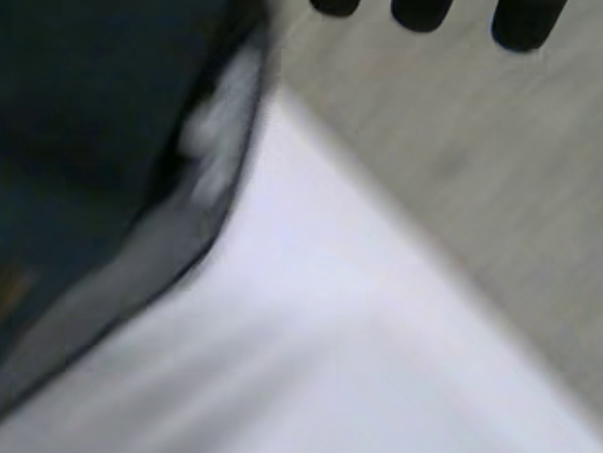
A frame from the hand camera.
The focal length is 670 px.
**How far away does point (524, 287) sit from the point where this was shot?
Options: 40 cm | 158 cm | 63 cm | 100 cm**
63 cm

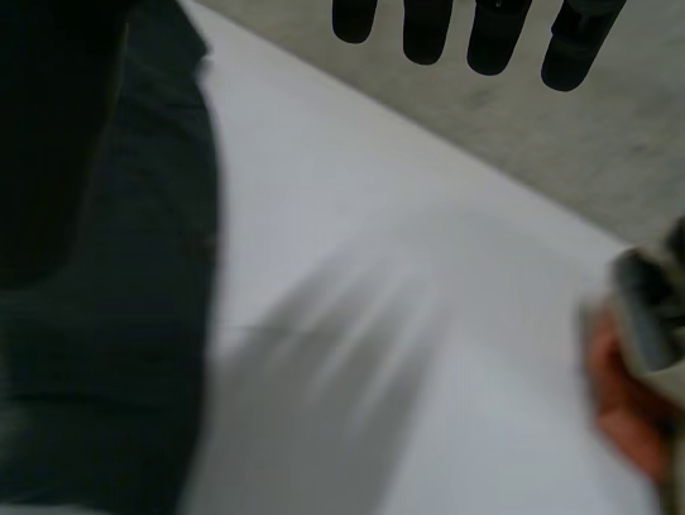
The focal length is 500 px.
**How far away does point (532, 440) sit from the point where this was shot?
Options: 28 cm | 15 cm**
28 cm

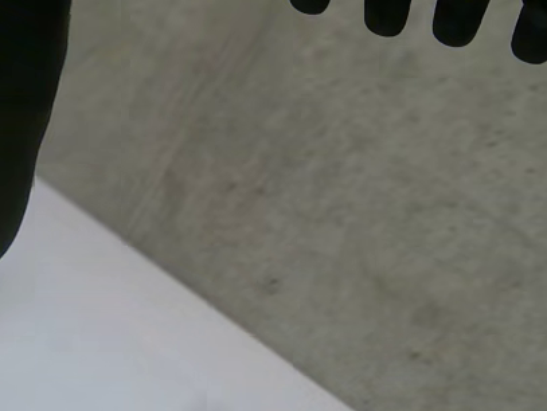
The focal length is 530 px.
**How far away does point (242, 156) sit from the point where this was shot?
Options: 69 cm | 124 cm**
69 cm

